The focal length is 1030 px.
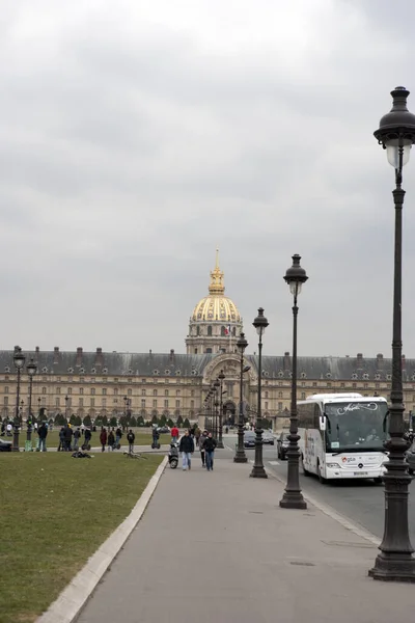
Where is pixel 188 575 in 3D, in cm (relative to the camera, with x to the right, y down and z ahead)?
(-21, 292, 1144)

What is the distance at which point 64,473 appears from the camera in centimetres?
2917

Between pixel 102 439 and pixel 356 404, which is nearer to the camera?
pixel 356 404

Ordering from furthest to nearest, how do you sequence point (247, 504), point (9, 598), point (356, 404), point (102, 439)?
point (102, 439)
point (356, 404)
point (247, 504)
point (9, 598)

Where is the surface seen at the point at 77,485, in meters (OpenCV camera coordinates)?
(-3.10, 4.14, 24.62)

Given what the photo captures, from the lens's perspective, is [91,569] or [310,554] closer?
[91,569]

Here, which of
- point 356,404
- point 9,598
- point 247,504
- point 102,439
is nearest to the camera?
point 9,598

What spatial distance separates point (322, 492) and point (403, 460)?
1620 centimetres

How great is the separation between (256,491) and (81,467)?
8237mm

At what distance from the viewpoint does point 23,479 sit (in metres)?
26.2

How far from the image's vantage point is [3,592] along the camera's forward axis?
30.4 ft

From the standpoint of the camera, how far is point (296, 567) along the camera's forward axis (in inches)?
488

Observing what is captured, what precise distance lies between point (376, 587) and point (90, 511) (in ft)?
25.8

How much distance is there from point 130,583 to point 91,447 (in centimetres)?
5200

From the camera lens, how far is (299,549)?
47.1ft

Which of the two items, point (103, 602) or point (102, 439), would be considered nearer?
point (103, 602)

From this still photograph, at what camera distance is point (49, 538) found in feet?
44.6

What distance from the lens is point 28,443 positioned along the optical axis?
167 ft

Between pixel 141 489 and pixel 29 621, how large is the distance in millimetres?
17138

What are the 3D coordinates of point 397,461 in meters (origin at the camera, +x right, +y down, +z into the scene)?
(2.21, 1.74, 12.00)

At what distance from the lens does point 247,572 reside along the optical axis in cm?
1183

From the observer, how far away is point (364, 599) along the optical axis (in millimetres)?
10258

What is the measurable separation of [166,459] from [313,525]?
27.9 meters
